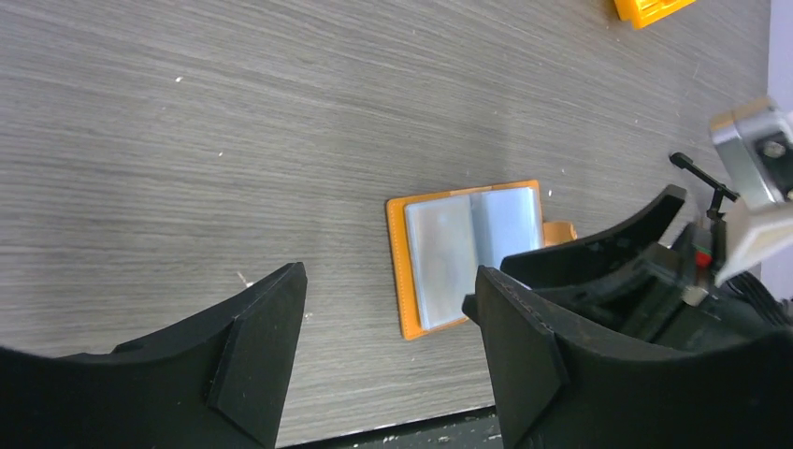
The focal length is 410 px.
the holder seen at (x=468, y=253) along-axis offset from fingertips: 10.7 cm
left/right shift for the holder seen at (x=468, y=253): right by 6.0 cm
